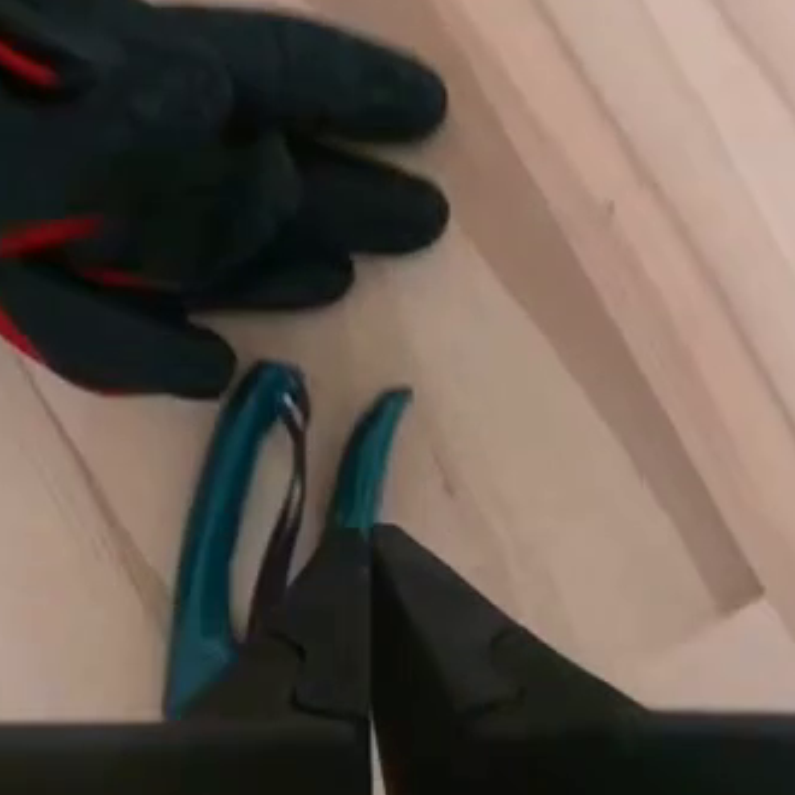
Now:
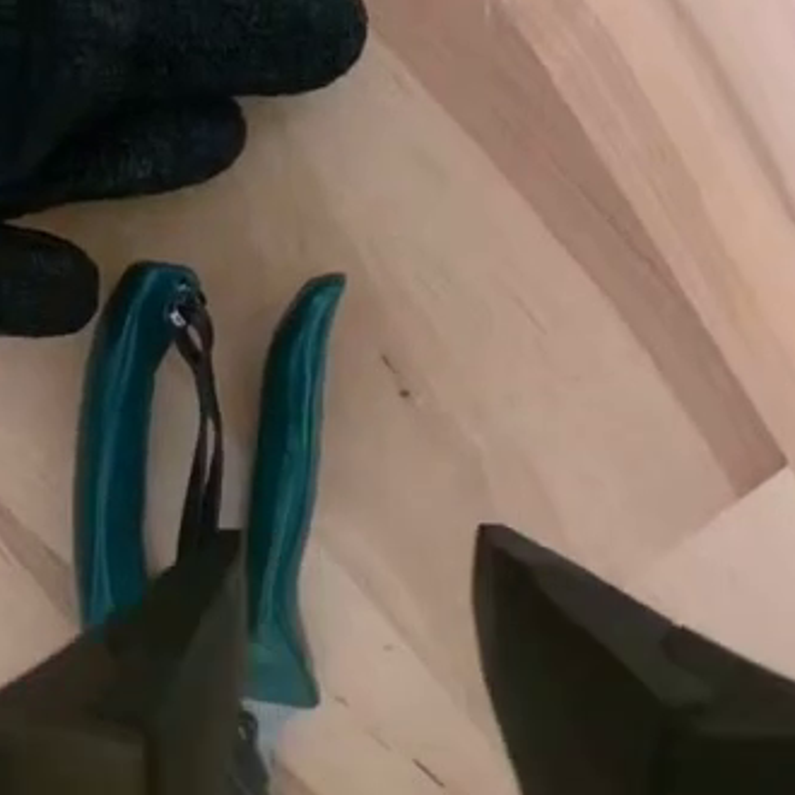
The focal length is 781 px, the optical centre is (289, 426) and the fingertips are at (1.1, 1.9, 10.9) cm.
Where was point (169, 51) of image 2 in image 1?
[314, 220]
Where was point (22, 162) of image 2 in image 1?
[209, 278]
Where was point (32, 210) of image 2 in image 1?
[202, 310]
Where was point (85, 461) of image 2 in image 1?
[197, 506]
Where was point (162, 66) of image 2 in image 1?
[308, 228]
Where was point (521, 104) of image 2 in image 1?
[558, 281]
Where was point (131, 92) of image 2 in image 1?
[283, 242]
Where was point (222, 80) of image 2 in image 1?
[345, 242]
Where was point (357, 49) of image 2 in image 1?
[440, 232]
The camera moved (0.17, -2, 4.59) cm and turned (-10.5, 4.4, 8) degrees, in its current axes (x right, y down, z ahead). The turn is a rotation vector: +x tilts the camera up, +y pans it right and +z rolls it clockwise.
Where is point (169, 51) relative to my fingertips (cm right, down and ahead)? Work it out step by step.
Same point in image 1: (314, 220)
Lens distortion: small
Without the rotation = (314, 220) rotated by (10.5, -4.4, -8) degrees = (212, 60)
Disparity in x = 212 − 169 = 43 px
Pixels from centre = 212 − 289 = -77 px
Depth = (focal length × move right − pixels from centre × move ahead) ÷ disparity = (781 × 0.17 − (-77) × 4.59) ÷ 43 = (132.77 − (-353.43)) ÷ 43 = 486.2 ÷ 43 = 11.3 cm
Right of the camera = (x − centre x) × depth ÷ focal length = (169 − 289) × 11.3 ÷ 781 = -1.7 cm
Down from the camera = (y − centre y) × depth ÷ focal length = (51 − 426) × 11.3 ÷ 781 = -5.4 cm
From the fingertips = (right, down, depth) − fingertips = (-1.7, -5.4, 11.3) − (1.1, 1.9, 10.9) = (-2.8, -7.3, 0.4) cm
Would the fingertips close on that exact spot? no
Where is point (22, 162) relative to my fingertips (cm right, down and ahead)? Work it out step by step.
Same point in image 1: (209, 278)
Lens distortion: small
Without the rotation = (209, 278) rotated by (10.5, -4.4, -8) degrees = (110, 138)
Disparity in x = 110 − 22 = 88 px
Pixels from centre = 110 − 289 = -179 px
Depth = (focal length × move right − pixels from centre × move ahead) ÷ disparity = (781 × 0.17 − (-179) × 4.59) ÷ 88 = (132.77 − (-821.61)) ÷ 88 = 954.38 ÷ 88 = 10.8 cm
Right of the camera = (x − centre x) × depth ÷ focal length = (22 − 289) × 10.8 ÷ 781 = -3.7 cm
Down from the camera = (y − centre y) × depth ÷ focal length = (162 − 426) × 10.8 ÷ 781 = -3.7 cm
From the fingertips = (right, down, depth) − fingertips = (-3.7, -3.7, 10.8) − (1.1, 1.9, 10.9) = (-4.8, -5.6, -0.1) cm
Would the fingertips close on that exact spot? no
